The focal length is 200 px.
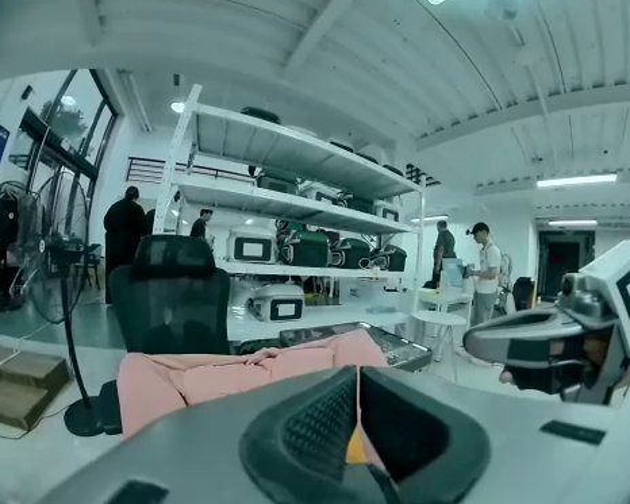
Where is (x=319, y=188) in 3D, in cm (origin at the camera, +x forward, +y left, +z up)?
(161.8, -2.9, 50.9)

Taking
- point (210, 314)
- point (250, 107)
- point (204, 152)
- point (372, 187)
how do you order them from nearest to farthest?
point (210, 314)
point (250, 107)
point (204, 152)
point (372, 187)

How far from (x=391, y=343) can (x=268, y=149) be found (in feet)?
5.11

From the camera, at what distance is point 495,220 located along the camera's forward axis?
3528mm

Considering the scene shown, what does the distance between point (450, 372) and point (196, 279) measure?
250.2cm

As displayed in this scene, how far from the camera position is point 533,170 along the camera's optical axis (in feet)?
6.86

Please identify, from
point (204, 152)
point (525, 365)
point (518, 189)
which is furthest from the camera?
point (518, 189)

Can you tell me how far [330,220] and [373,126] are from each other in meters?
1.36

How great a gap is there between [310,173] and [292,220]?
0.46 meters

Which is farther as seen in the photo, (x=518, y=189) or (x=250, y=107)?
(x=518, y=189)

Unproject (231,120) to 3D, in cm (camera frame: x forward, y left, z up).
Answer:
(109.5, 50.9, 76.1)

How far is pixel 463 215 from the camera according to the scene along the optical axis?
4.15m

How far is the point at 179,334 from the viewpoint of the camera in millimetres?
800

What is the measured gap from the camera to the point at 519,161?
6.781 ft

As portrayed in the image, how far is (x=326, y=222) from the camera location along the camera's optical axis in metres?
1.84

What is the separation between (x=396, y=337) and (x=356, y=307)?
86.7 cm

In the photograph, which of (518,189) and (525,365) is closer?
(525,365)

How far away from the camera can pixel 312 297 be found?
2.76 meters

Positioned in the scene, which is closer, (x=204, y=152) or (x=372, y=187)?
(x=204, y=152)

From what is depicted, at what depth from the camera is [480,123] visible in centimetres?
164.4

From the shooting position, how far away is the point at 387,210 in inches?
72.68

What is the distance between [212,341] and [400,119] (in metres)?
2.88

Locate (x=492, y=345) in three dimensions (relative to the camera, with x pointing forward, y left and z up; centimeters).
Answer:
(11.9, -14.5, -7.8)
